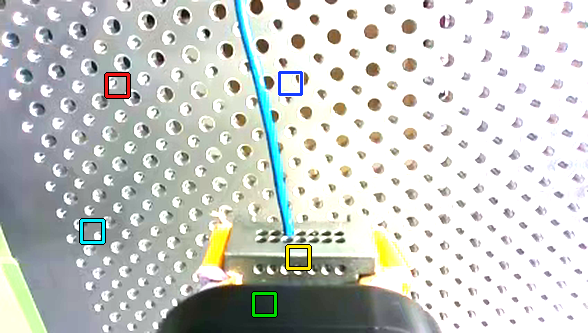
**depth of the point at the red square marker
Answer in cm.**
around 24.2 cm

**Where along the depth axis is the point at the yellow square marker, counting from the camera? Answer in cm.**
around 11.1 cm

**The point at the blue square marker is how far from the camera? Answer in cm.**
around 23.7 cm

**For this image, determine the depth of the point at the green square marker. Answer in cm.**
around 7.8 cm

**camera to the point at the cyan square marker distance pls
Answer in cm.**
around 28.3 cm

